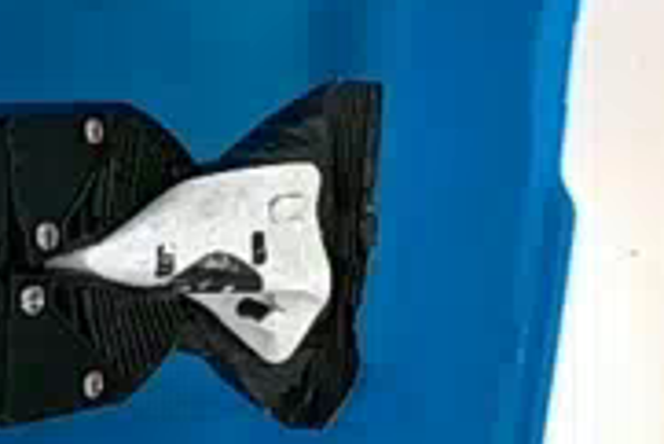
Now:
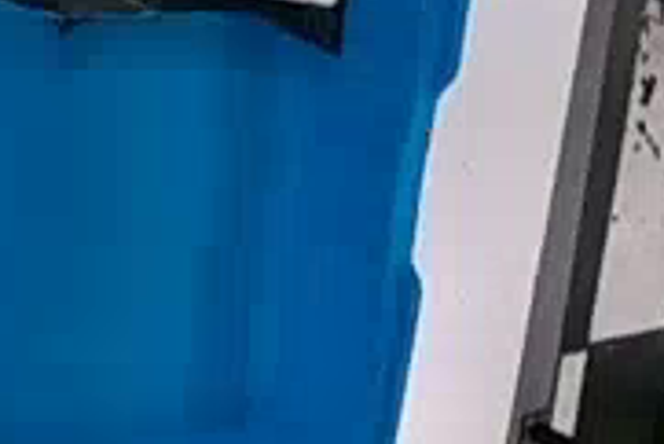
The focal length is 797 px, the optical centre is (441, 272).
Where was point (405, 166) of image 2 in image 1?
[546, 45]
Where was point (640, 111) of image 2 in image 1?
out of view
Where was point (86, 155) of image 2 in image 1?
[140, 55]
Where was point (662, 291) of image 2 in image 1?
out of view
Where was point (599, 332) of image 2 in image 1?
out of view
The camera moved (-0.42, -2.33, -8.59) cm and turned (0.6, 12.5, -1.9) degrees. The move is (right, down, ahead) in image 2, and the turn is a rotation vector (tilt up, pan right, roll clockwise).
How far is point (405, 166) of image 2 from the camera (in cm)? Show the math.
Match in image 1: (546, 45)
Lens distortion: small
Corrected for the turn = (546, 45) rotated by (-0.6, -12.5, 1.9) degrees = (379, 56)
Disparity in y = 56 - 166 = -110 px
Pixels from centre = 56 - 272 = -216 px
Depth = (focal length · move down - pixels from centre · move ahead) / disparity = (797 · (-2.33) - (-216) · (-8.59)) / (-110) = (-1857.01 - 1855.44) / (-110) = -3712.45 / (-110) = 33.7 cm
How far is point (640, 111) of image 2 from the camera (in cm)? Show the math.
Match in image 1: out of view, so can't triangulate
Estimated depth ≈ 192.3 cm
